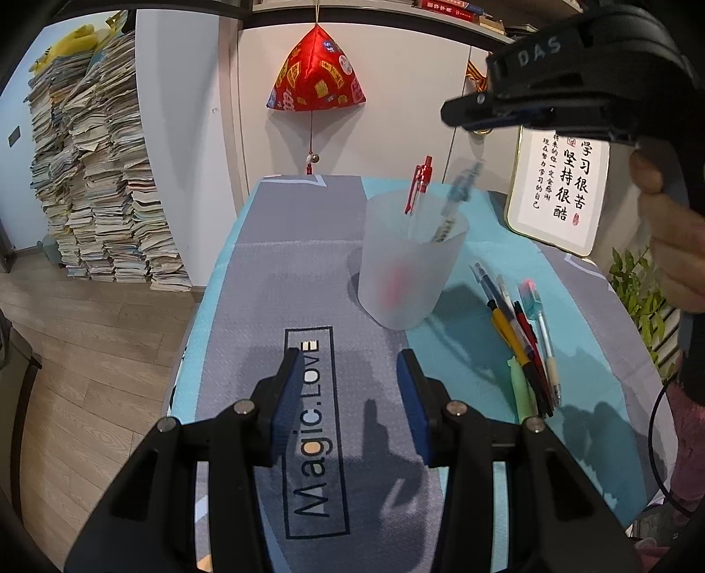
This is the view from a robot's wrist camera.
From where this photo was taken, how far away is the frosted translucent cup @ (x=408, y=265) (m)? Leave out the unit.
0.176
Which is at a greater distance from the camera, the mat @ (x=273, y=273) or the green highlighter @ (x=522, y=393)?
mat
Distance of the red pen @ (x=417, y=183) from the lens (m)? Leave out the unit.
0.202
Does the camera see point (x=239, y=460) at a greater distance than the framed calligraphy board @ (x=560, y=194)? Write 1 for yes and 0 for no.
0
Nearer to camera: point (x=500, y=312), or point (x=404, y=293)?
point (x=404, y=293)
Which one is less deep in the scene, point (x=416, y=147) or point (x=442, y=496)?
point (x=442, y=496)
